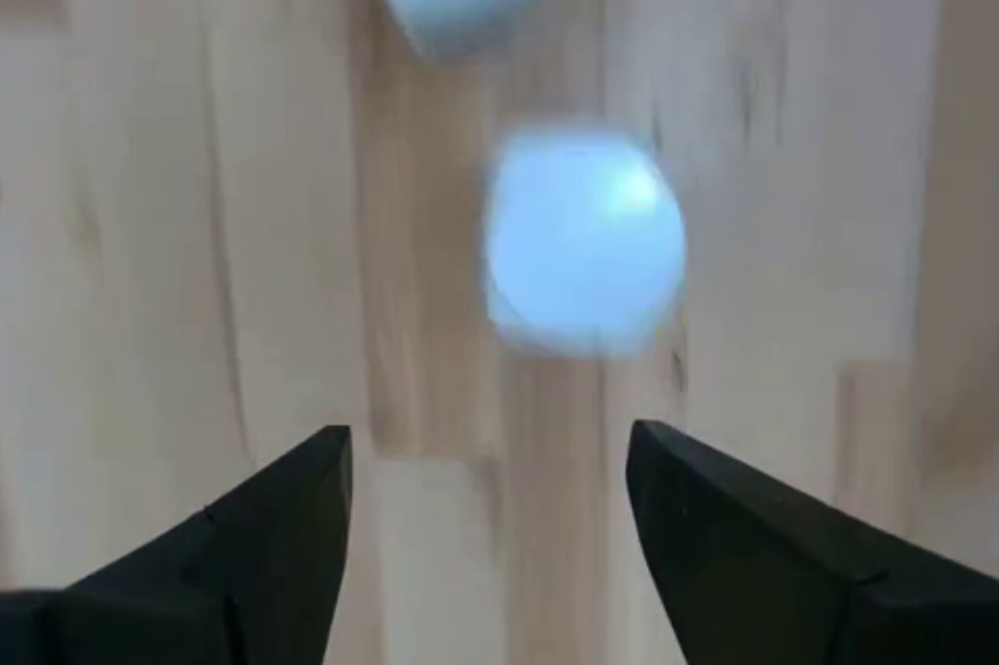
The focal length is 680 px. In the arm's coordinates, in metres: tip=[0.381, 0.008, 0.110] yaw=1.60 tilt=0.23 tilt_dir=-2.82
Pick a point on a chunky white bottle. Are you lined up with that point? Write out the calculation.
Chunky white bottle: at (585, 228)
Spot straight below the gripper: (483, 347)
Error right in the image ≈ 0.019 m
Error up in the image ≈ 0.037 m
Image right, in the arm's axes = (cos(yaw), sin(yaw)) = (cos(1.60), sin(1.60)) = (-0.029, 1.000)
Image up, in the arm's axes = (-sin(yaw), cos(yaw)) = (-1.000, -0.029)
Move = error right × image right + error up × image up = 0.019 × (-0.029, 1.000) + 0.037 × (-1.000, -0.029) = (-0.038, 0.018) m
Target = tip + move = (0.381, 0.008) + (-0.038, 0.018) = (0.343, 0.026) m
Distance to move = √((-0.038)² + 0.018²) = 0.042 m
Lined up (within 0.02 m)? 0.042 ≥ 0.02, so no
